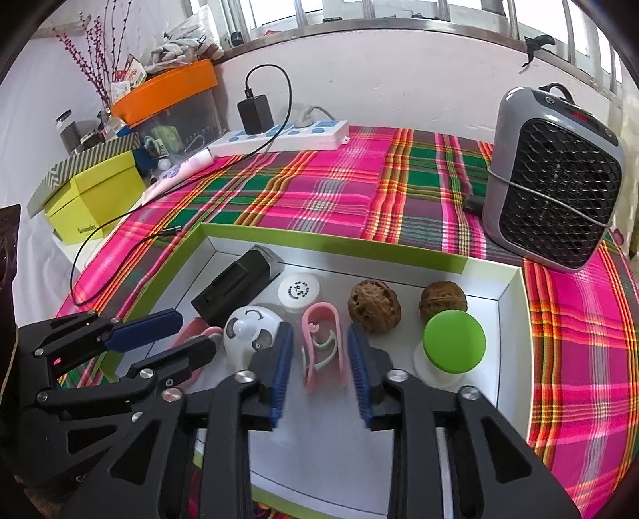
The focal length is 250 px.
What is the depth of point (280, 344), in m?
0.098
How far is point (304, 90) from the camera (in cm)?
42.2
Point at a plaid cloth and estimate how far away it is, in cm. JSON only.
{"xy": [395, 186], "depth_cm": 23.9}
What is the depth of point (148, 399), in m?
0.076
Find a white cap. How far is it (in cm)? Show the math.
Pixel: (298, 290)
Endpoints: (278, 293), (320, 293)
Size in pixels = 320 - 278 = 42 px
Actual size: about 2.6 cm
Distance = focal length * actual size / size in pixels = 250 * 2.6 / 42 = 15.5 cm
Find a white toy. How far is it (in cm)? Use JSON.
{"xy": [251, 327], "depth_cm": 13.2}
